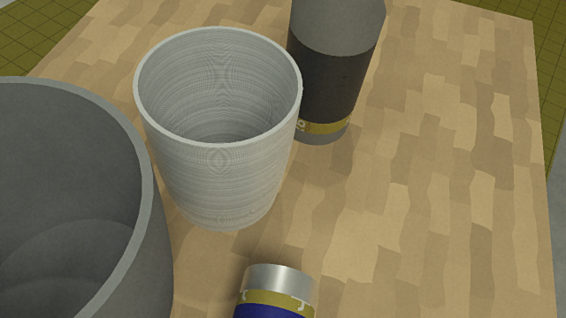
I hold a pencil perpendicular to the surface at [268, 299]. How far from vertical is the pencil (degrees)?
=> 13
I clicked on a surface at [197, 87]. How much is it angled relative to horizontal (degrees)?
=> 88
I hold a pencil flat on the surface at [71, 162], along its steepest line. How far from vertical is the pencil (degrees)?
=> 3
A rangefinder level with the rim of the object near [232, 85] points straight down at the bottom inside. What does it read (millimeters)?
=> 106
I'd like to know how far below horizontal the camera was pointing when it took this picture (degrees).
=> 55
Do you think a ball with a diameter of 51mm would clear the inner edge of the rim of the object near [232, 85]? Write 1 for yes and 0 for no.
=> 1
